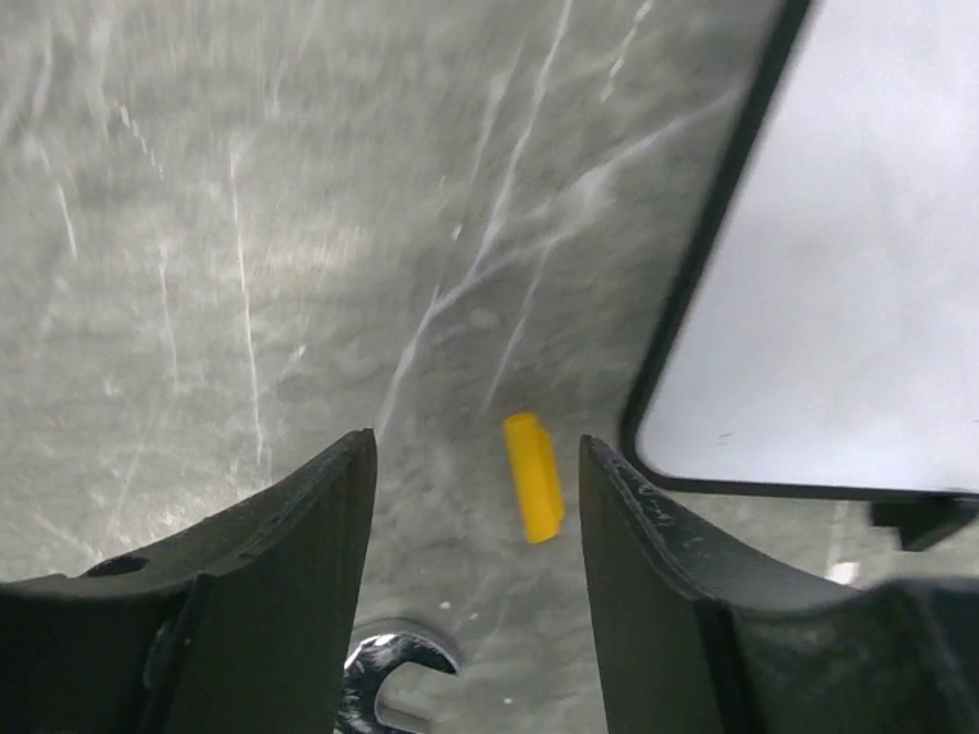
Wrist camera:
Q1. How far ahead along the tool axis is the whiteboard seen at x=913, y=350 from the TCP?
[a] 12.5cm [b] 6.9cm [c] 3.9cm
A1. c

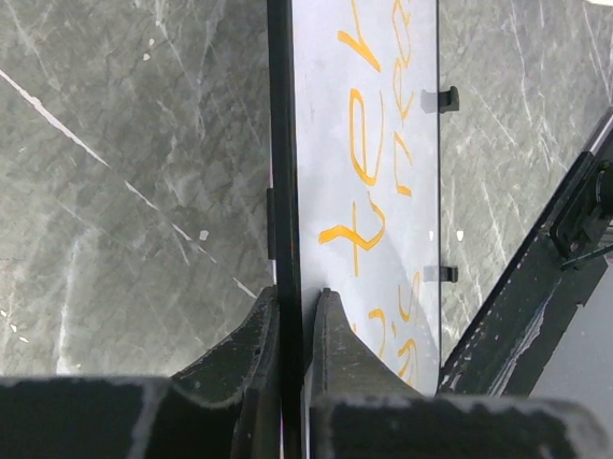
Q2. How far ahead along the tool axis is the whiteboard seen at x=365, y=27 from the TCP?
[a] 19.5cm [b] 42.4cm [c] 9.0cm
A2. c

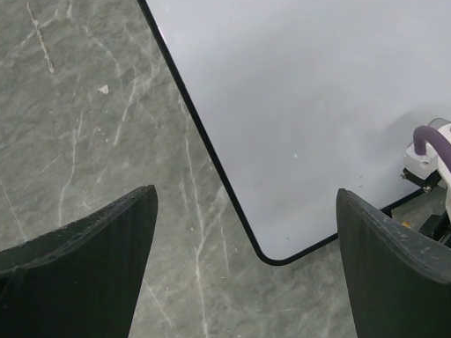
Q3. How far ahead along the tool axis is the whiteboard seen at x=336, y=40 from the TCP?
[a] 43.0cm [b] 94.3cm [c] 19.6cm [d] 9.0cm
A3. c

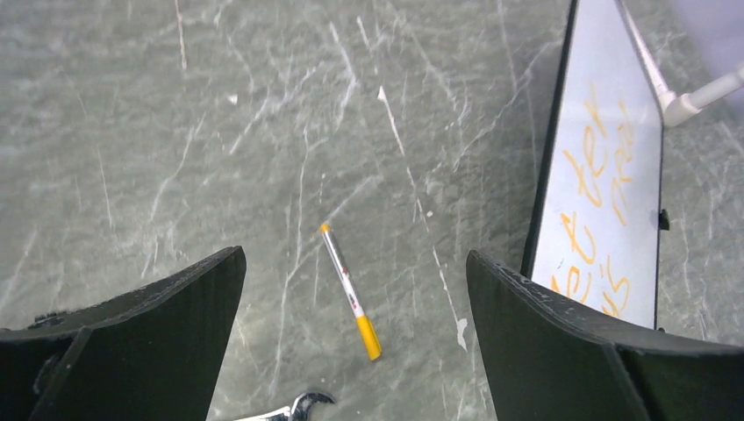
Q4. How far ahead along the tool axis is the whiteboard seen at x=592, y=241 from the TCP?
[a] 46.0cm [b] 9.7cm [c] 16.3cm [d] 27.4cm
A4. b

